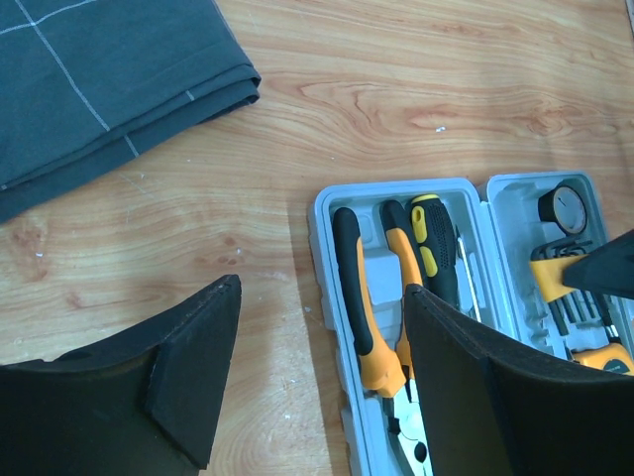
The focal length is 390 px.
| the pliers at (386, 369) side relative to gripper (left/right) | right |
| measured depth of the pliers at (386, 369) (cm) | 20.6 |
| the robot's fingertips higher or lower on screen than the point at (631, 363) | higher |
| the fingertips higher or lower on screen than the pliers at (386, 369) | higher |
